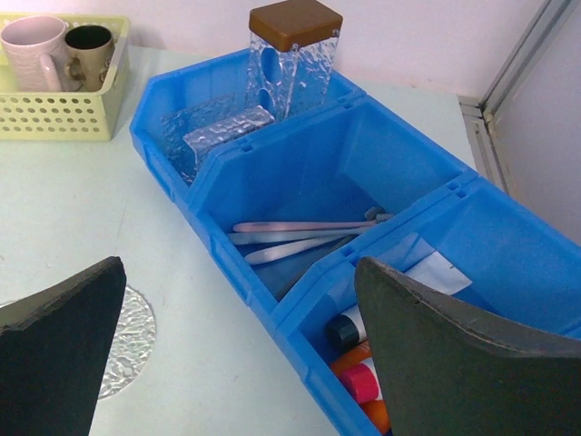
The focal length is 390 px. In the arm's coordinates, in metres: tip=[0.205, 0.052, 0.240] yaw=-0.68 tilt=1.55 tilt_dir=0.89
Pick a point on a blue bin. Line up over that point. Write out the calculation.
Blue bin: pixel (542, 283)
Spot straight below the gripper: (236, 409)
Offset right in the picture ≈ 0.277 m
Offset up in the picture ≈ 0.094 m
Picture right, in the arm's axes = (cos(yaw), sin(yaw)) = (cos(-0.68), sin(-0.68)) = (0.778, -0.629)
Picture up, in the arm's axes = (-sin(yaw), cos(yaw)) = (0.629, 0.778)
Move = offset right × picture right + offset up × picture up = 0.277 × (0.778, -0.629) + 0.094 × (0.629, 0.778) = (0.275, -0.101) m
Target = tip + move = (0.205, 0.052) + (0.275, -0.101) = (0.480, -0.049) m
Distance to move = √(0.275² + (-0.101)²) = 0.293 m
Lined up already (within 0.02 m)? 0.293 ≥ 0.02, so no
